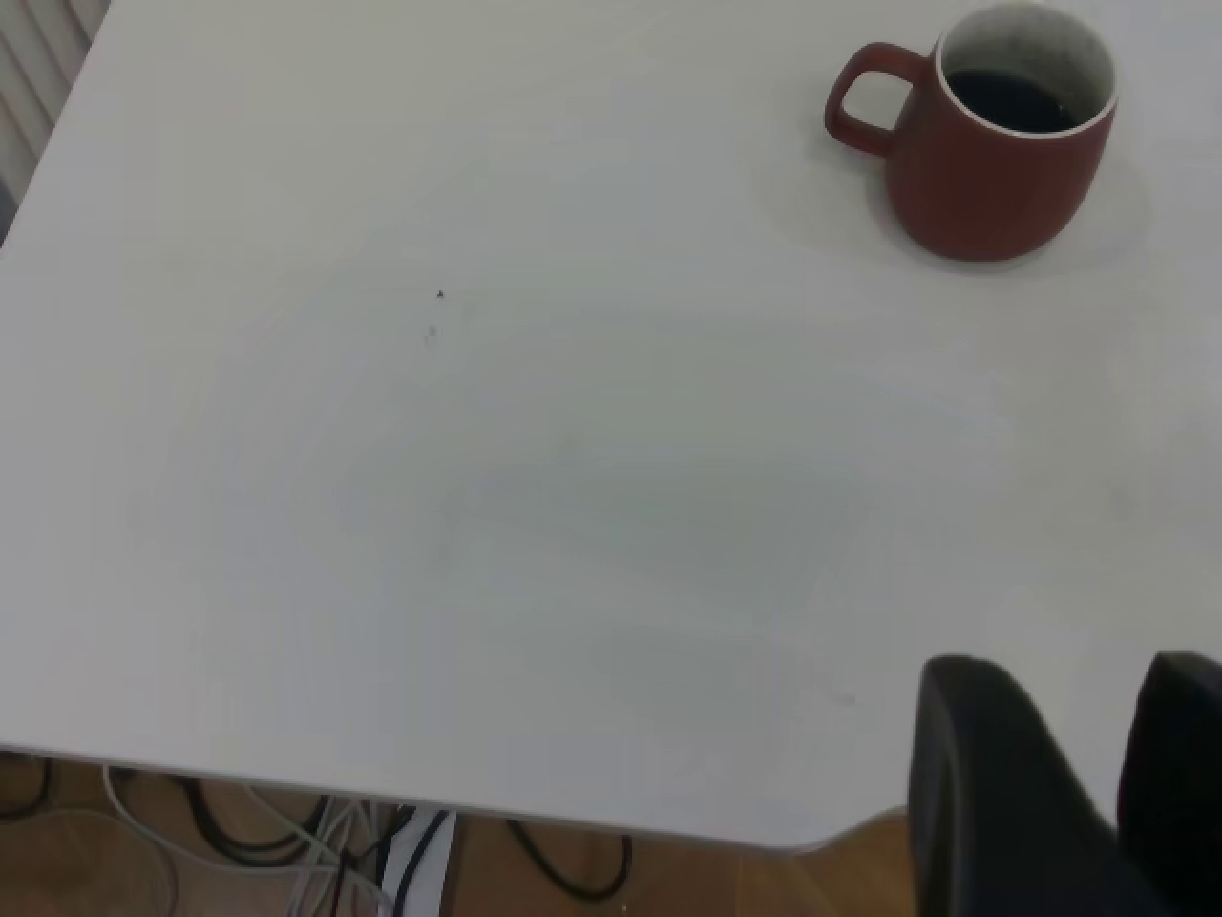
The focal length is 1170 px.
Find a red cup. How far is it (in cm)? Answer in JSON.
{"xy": [982, 190], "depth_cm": 52.4}
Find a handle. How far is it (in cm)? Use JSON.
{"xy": [888, 58], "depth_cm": 54.7}
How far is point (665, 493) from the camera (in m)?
0.53
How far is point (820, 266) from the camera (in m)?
0.57
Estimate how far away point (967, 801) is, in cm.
9.5
